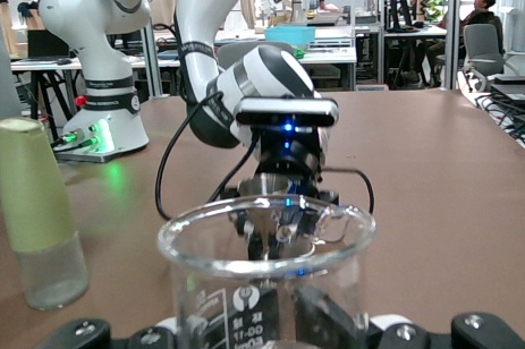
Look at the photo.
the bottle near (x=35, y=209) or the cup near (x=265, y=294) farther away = bottle
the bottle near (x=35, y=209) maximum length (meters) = 0.240
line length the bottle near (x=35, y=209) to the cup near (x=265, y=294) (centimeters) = 51.2
